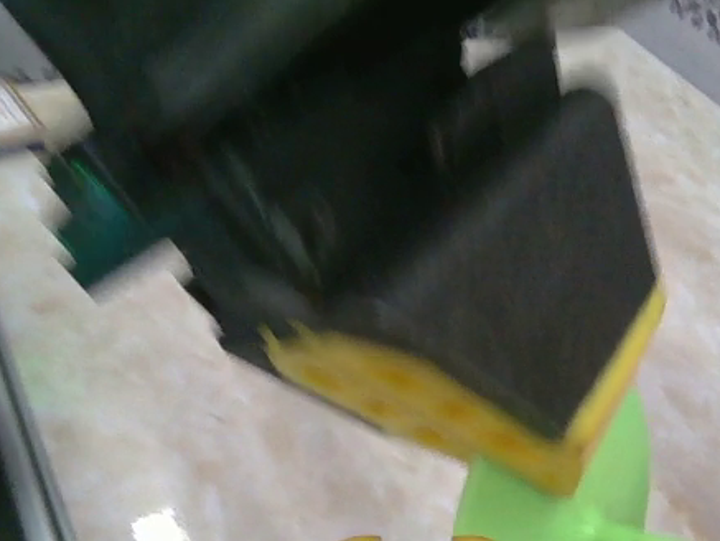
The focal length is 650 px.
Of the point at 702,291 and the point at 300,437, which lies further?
the point at 702,291

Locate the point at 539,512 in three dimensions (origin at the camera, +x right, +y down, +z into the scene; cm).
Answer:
(3.3, 4.4, 11.3)

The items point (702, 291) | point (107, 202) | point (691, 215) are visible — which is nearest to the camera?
point (107, 202)

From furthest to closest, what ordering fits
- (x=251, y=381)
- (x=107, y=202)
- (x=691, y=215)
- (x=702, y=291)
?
(x=691, y=215) → (x=702, y=291) → (x=251, y=381) → (x=107, y=202)

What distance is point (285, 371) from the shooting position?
110mm

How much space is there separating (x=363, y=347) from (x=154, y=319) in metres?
0.31

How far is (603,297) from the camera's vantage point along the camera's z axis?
9.2 cm

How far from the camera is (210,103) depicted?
66mm

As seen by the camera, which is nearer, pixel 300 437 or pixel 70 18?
pixel 70 18

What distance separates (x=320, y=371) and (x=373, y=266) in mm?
32

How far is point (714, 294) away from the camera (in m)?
0.47

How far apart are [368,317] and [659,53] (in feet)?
2.75

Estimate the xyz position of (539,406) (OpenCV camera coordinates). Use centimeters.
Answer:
(2.4, 1.8, 8.3)

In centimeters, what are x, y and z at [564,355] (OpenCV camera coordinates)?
(2.8, 1.2, 8.6)

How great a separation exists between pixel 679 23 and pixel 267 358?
31.89 inches

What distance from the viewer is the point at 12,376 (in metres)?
0.33

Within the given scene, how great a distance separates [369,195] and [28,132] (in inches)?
16.33

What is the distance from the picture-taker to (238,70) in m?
0.06

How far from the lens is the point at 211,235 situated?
7.8 cm

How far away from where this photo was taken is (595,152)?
0.10 m

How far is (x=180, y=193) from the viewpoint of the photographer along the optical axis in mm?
78

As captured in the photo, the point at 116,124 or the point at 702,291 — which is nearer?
the point at 116,124

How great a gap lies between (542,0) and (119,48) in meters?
0.06
